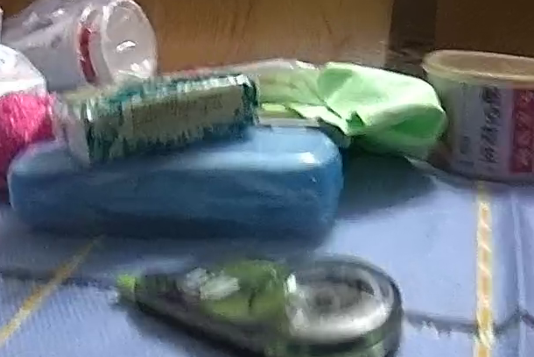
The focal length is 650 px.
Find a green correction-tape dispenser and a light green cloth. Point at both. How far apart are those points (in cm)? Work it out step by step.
Green correction-tape dispenser: pixel (277, 313), depth ≈ 18.8 cm
Light green cloth: pixel (378, 107), depth ≈ 27.7 cm
Gap across the image ≈ 9.8 cm
Depth gap = 27.7 − 18.8 = 8.9 cm
Distance = √(gap across the image² + depth gap²) = √(9.8² + 8.9²) = 13.2 cm
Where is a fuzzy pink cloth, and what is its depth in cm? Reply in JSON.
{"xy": [2, 138], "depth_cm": 30.4}
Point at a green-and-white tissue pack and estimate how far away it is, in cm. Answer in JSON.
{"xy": [155, 116], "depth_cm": 23.9}
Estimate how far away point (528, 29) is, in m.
0.465
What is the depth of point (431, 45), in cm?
50.6
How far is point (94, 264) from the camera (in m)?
0.248
